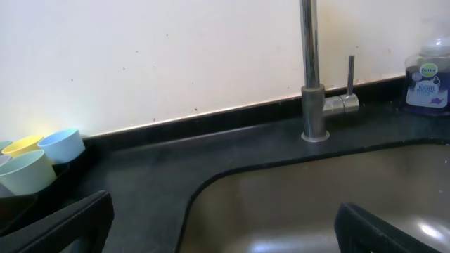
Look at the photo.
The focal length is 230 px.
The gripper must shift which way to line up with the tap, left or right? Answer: right
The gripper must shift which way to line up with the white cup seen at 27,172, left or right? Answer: left
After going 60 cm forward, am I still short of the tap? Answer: no
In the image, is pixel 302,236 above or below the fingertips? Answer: below
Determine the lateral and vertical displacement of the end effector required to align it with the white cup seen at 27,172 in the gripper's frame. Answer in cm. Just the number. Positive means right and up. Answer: -33.5, -17.0
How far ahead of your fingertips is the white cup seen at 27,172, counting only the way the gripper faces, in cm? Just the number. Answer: 22.7
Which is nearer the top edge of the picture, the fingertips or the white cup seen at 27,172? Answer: the white cup seen at 27,172
